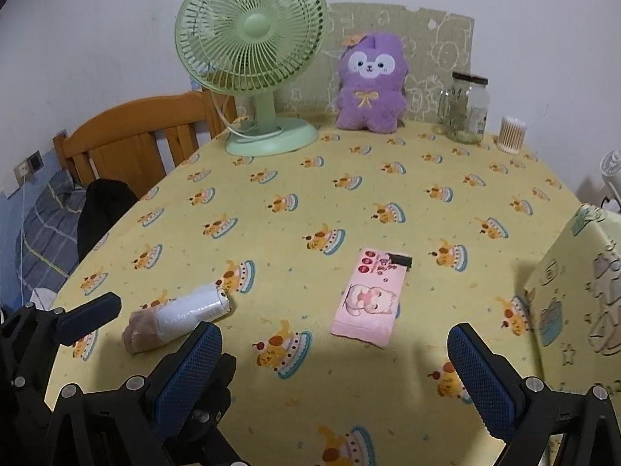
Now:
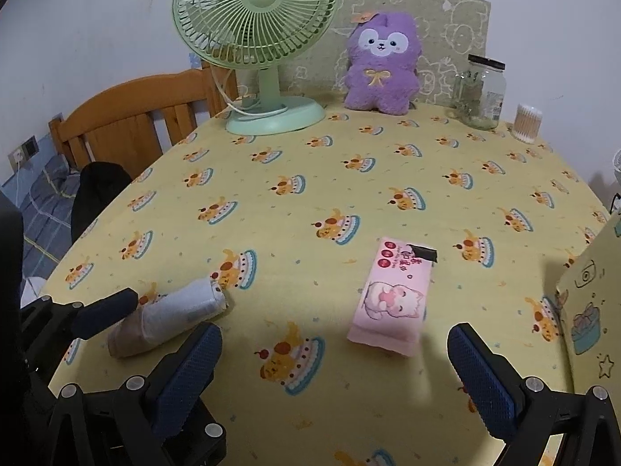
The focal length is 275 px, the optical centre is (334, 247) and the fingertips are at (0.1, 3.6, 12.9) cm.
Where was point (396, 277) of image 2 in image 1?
[373, 280]
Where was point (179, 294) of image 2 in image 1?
[188, 298]
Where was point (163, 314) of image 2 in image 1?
[173, 315]
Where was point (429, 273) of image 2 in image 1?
[403, 277]
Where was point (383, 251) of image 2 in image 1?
[364, 259]
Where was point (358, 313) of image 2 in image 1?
[339, 311]
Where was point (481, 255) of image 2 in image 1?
[454, 260]
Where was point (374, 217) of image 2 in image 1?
[358, 230]
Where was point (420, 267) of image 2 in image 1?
[395, 272]
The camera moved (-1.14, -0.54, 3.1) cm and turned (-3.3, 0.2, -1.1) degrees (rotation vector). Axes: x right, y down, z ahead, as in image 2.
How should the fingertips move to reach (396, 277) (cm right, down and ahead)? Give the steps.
Match in image 1: (373, 280)
Lens distortion: small
Without the rotation = (373, 280) rotated by (3.3, -0.2, 1.1) degrees = (371, 265)
Shift in x = 371 - 396 = -25 px
Pixels from centre = 371 - 334 = 37 px
Depth = (focal length * move right - pixels from centre * move ahead) / shift = (275 * (-1.14) - 37 * 3.1) / (-25) = (-313.5 - 114.7) / (-25) = -428.2 / (-25) = 17.1 cm
Right of the camera = (x - centre x) * depth / focal length = (396 - 334) * 17.1 / 275 = 3.9 cm
Down from the camera = (y - centre y) * depth / focal length = (277 - 247) * 17.1 / 275 = 1.9 cm
Offset = (right, down, depth) - fingertips = (3.9, 1.9, 17.1) - (0.1, 3.6, 12.9) = (3.8, -1.7, 4.2) cm
Would closing now pinch that exact spot? no
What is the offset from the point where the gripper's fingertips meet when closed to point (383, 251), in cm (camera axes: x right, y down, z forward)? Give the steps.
Match in image 1: (364, 259)
Lens distortion: small
Without the rotation = (364, 259) rotated by (3.3, -0.2, 1.1) degrees = (363, 244)
Shift in x = 363 - 383 = -20 px
Pixels from centre = 363 - 334 = 29 px
Depth = (focal length * move right - pixels from centre * move ahead) / shift = (275 * (-1.14) - 29 * 3.1) / (-20) = (-313.5 - 89.9) / (-20) = -403.4 / (-20) = 20.2 cm
Right of the camera = (x - centre x) * depth / focal length = (383 - 334) * 20.2 / 275 = 3.6 cm
Down from the camera = (y - centre y) * depth / focal length = (251 - 247) * 20.2 / 275 = 0.3 cm
Offset = (right, down, depth) - fingertips = (3.6, 0.3, 20.2) - (0.1, 3.6, 12.9) = (3.5, -3.3, 7.3) cm
Would closing now pinch that exact spot? no
